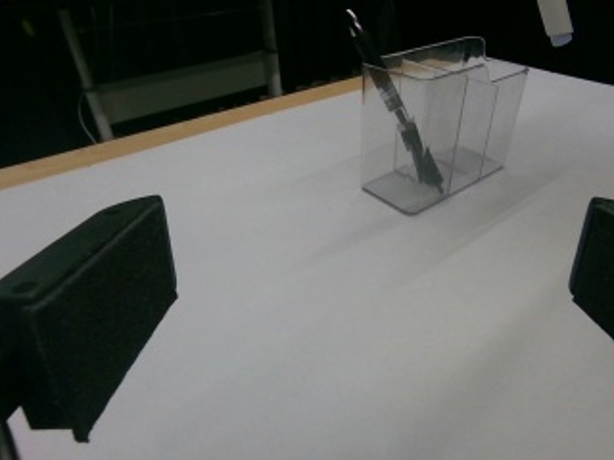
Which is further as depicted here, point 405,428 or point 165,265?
point 405,428

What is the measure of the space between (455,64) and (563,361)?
251 mm

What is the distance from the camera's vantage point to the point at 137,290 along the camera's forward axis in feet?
0.256

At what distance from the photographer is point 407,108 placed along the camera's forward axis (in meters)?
0.272

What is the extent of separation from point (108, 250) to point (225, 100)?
204.6 centimetres

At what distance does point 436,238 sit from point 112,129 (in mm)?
1731

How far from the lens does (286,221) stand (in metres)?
0.318

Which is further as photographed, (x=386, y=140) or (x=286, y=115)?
(x=286, y=115)

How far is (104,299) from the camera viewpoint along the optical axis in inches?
2.73

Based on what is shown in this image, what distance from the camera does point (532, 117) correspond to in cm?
45.0

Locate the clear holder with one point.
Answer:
[444,123]

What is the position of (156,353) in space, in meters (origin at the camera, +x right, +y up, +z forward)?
(-0.079, -0.065, 0.225)

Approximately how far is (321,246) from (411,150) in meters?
0.092

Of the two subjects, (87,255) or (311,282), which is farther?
(311,282)

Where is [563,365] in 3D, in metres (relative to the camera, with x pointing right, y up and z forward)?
(0.128, -0.068, 0.196)

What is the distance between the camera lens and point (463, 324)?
22.3cm

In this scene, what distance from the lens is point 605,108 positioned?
1.506ft

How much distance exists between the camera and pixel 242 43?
2177 mm
